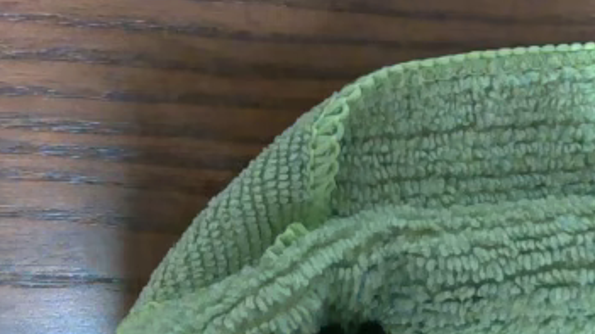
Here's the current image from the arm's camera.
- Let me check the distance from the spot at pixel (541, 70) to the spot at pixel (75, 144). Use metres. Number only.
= 0.079
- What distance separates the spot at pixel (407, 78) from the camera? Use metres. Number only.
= 0.089
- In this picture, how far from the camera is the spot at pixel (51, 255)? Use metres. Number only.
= 0.096
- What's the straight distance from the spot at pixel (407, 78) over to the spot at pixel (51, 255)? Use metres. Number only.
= 0.066
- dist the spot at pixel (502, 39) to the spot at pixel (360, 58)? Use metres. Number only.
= 0.026
